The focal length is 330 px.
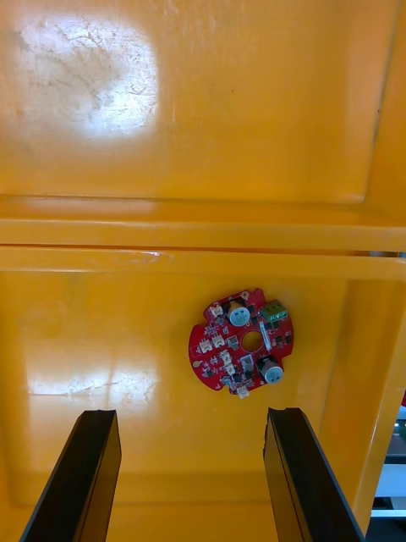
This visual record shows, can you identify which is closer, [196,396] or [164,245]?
[164,245]

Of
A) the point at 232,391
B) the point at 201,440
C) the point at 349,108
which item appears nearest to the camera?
the point at 349,108

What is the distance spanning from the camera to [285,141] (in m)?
0.238

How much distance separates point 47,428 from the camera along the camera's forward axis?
304 mm

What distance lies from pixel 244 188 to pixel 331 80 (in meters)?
0.093

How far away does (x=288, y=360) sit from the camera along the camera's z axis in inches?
11.54

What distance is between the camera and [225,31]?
0.216m

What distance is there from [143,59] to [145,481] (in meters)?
0.369

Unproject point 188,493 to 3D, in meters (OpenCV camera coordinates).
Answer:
(-0.007, 0.235, 0.335)

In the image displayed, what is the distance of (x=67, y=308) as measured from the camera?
0.880 feet

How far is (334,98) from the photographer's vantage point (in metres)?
0.231

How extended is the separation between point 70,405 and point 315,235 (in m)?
0.254

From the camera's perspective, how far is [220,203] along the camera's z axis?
24.8cm

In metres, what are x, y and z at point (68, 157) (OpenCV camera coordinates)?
(-0.090, -0.074, 0.235)

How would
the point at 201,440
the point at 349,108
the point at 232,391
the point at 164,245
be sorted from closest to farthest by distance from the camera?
the point at 164,245 < the point at 349,108 < the point at 232,391 < the point at 201,440

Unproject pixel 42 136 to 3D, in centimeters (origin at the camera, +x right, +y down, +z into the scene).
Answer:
(-10.6, -8.8, 23.0)

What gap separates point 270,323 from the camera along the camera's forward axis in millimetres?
275

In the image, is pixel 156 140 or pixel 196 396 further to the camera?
pixel 196 396

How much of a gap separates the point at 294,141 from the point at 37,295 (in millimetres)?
230

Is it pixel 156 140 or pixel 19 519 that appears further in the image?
pixel 19 519

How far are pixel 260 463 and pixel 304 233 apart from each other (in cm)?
25.6

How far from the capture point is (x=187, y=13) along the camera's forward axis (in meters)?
0.212

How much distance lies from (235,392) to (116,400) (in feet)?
0.351
